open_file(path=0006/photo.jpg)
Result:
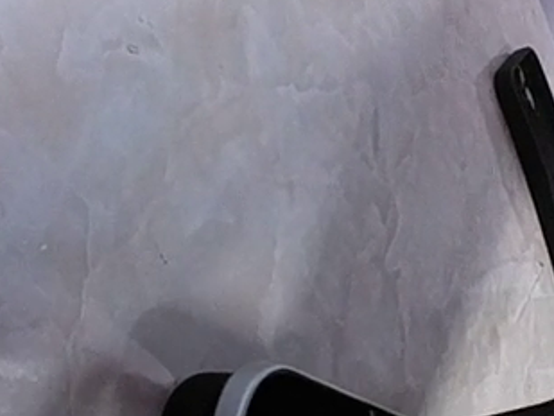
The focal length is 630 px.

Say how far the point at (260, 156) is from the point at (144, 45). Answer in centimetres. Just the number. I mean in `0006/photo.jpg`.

4.6

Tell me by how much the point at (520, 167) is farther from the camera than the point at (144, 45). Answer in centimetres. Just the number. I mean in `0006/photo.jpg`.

20.2

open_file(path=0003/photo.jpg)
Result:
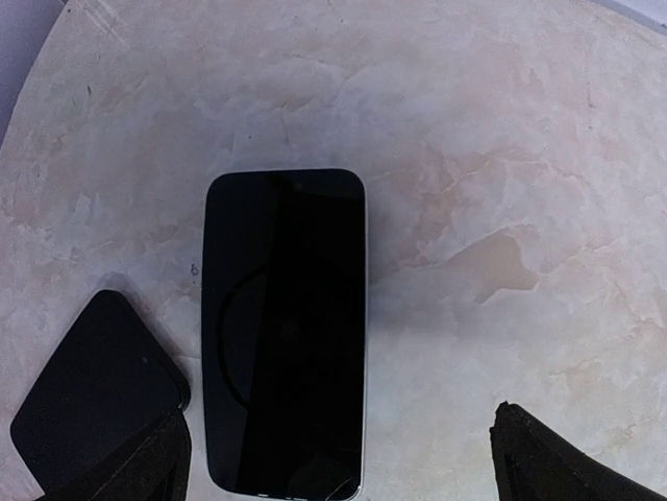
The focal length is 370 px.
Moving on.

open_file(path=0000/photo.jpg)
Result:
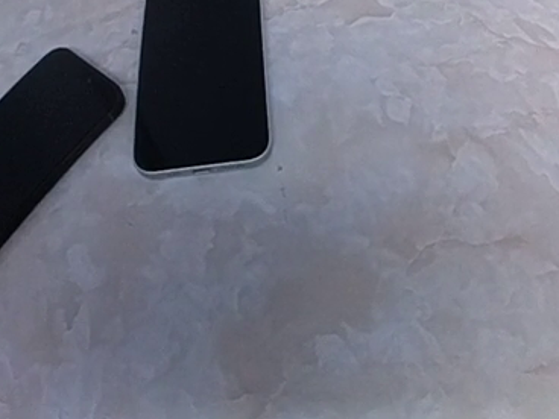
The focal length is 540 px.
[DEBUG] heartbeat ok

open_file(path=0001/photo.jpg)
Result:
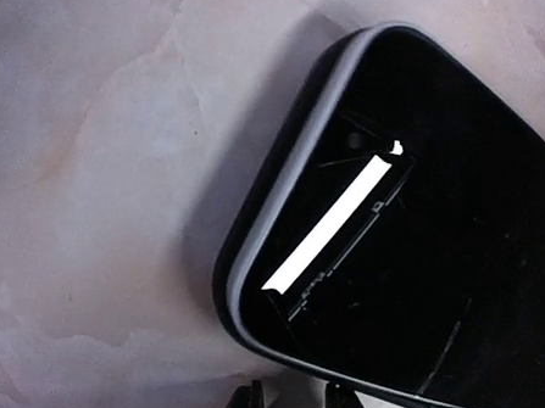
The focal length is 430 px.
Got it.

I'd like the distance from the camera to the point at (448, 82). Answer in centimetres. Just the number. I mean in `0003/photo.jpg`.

16.4

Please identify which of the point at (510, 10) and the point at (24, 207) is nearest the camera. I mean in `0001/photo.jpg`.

point at (24, 207)

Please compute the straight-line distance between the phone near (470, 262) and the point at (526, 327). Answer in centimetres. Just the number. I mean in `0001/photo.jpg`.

3.4

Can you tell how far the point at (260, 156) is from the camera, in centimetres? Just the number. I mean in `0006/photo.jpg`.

17.5

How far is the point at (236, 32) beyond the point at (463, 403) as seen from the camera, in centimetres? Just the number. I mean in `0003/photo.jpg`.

3.4

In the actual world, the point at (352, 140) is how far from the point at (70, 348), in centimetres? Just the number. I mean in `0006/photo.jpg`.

12.5

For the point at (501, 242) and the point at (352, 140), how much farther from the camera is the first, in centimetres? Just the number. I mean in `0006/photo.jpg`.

9.1

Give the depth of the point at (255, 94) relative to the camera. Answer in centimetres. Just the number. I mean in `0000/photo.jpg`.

27.3

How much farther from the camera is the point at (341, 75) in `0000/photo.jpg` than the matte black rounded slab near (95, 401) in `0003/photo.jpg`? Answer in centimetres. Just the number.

13.9

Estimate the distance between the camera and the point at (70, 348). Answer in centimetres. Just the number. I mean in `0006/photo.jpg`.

12.0

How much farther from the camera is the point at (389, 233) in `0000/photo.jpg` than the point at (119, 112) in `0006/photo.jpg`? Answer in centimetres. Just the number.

10.7

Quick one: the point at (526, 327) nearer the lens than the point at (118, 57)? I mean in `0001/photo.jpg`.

no

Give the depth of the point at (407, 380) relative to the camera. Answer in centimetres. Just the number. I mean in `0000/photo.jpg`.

22.0

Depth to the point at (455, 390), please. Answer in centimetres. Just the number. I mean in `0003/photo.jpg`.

14.5

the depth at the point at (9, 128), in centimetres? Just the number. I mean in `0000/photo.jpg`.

27.7

